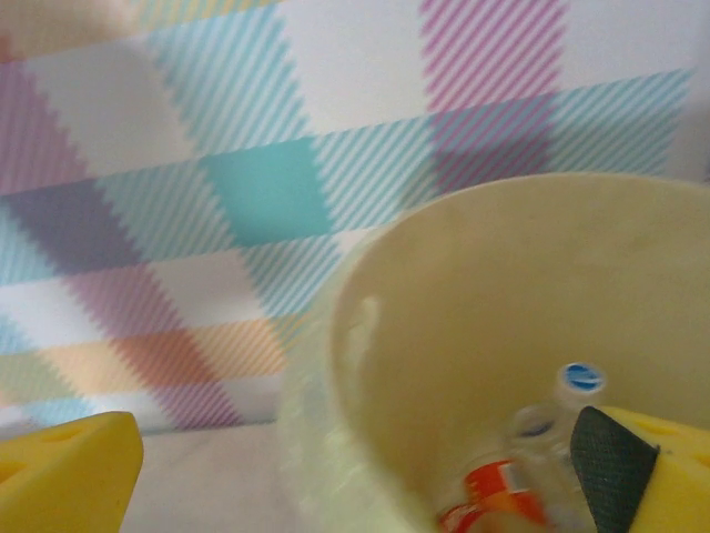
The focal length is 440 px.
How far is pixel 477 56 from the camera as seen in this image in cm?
28.5

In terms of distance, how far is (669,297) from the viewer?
0.268 meters

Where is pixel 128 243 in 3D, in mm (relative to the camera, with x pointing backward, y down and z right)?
(-378, -21, -193)

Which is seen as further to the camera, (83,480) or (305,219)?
(305,219)

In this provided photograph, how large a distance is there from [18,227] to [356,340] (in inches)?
12.47

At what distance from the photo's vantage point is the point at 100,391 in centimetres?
51.2

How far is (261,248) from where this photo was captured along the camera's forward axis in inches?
15.04

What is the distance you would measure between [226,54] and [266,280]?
195 mm

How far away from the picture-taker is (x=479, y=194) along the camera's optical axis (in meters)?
0.303

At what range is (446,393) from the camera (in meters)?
0.382

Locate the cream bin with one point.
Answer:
(499, 289)

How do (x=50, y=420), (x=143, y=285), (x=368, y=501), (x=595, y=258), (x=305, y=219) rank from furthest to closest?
(x=50, y=420), (x=143, y=285), (x=305, y=219), (x=595, y=258), (x=368, y=501)

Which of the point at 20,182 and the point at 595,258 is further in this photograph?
the point at 20,182

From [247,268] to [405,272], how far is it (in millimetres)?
168

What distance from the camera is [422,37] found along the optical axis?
277 millimetres

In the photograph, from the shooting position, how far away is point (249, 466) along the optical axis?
1.623 ft

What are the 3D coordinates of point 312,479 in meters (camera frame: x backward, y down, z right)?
(-0.194, 0.095, -0.017)

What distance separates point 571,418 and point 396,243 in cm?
16.7

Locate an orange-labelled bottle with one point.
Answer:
[499,489]
